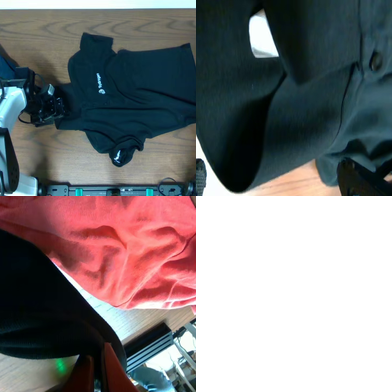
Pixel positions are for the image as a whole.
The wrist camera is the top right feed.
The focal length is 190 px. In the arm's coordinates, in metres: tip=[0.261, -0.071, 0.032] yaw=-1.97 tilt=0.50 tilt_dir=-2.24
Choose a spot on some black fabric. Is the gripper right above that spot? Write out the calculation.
Black fabric: pixel (317, 83)
Spot straight below the gripper: (247, 129)
Gap right in the picture ≈ 0.057 m
Gap up in the picture ≈ 0.016 m
Picture right, in the arm's axes = (cos(yaw), sin(yaw)) = (cos(-1.97), sin(-1.97)) = (-0.389, -0.921)
Picture up, in the arm's axes = (-sin(yaw), cos(yaw)) = (0.921, -0.389)
Move = gap right · picture right + gap up · picture up = 0.057 · (-0.389, -0.921) + 0.016 · (0.921, -0.389) = (-0.007, -0.059) m
Goal = tip + move = (0.261, -0.071) + (-0.007, -0.059) = (0.254, -0.130) m
Distance to move = √((-0.007)² + (-0.059)²) = 0.059 m
Lined up (within 0.02 m)? 0.059 ≥ 0.02, so no
